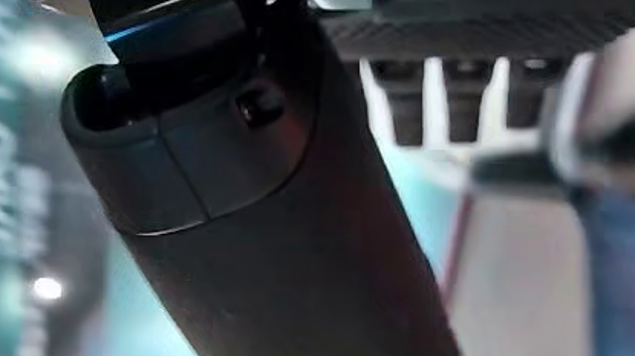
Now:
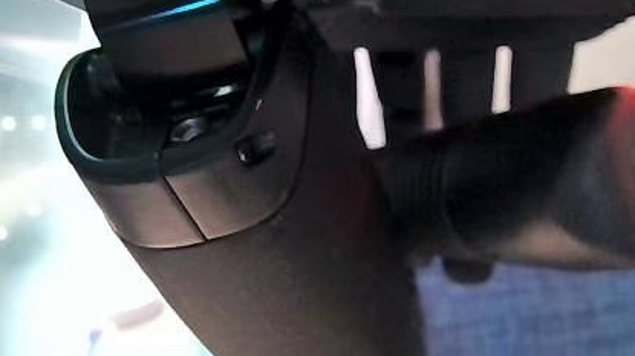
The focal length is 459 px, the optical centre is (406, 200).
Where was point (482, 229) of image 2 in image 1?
moved
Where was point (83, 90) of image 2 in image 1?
on the gripper
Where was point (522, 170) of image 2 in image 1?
moved
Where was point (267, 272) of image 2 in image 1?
on the gripper
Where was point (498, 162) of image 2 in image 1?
moved
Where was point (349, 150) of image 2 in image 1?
on the gripper
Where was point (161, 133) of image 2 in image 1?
on the gripper
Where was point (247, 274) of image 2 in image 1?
on the gripper
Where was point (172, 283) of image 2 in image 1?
on the gripper
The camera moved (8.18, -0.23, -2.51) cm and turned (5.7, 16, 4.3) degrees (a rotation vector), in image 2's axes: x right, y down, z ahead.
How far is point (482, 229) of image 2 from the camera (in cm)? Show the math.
Same point in image 1: it moved, so can't triangulate
Depth ≈ 8.9 cm
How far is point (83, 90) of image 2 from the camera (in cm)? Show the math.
Same point in image 1: it moves with the camera, so can't triangulate
Depth ≈ 5.9 cm
